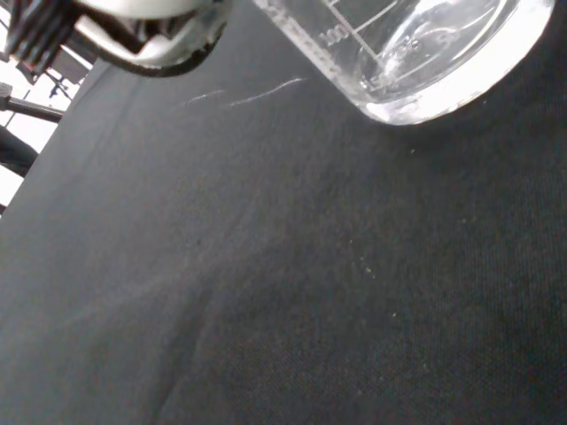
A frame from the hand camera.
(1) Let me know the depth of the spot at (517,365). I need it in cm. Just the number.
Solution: 9.8
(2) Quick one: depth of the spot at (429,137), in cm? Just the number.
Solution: 15.0
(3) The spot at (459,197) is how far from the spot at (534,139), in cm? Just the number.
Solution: 2.1
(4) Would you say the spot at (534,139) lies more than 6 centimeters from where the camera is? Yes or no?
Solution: yes
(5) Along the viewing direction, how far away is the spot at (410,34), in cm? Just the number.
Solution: 13.8
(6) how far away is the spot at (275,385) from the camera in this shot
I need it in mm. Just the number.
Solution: 140
